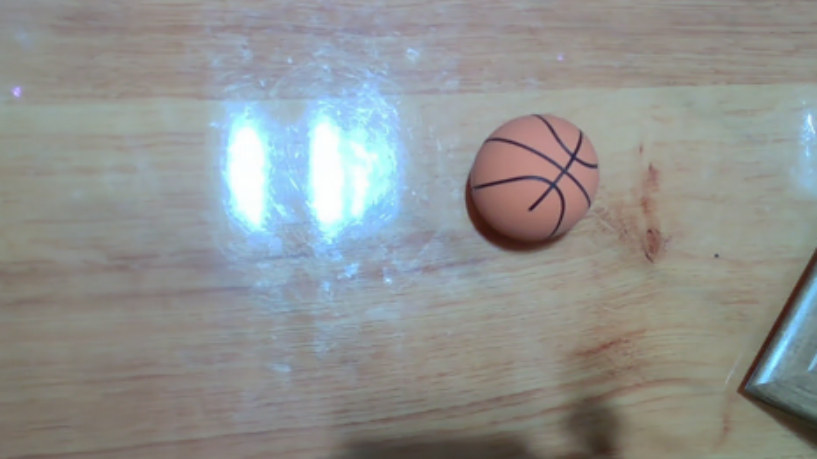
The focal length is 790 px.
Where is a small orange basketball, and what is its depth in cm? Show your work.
Pixel: (536, 176)
Endpoints: (489, 224), (581, 132)
Size in the image = sqrt((581 - 489)^2 + (224 - 132)^2) = 130 px
Physical size ≈ 5.9 cm
Depth = focal length * physical size / size in the image = 790 * 5.9 / 130 = 35.9 cm
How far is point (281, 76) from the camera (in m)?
0.422
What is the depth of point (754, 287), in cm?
42.4
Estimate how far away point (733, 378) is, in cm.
42.5
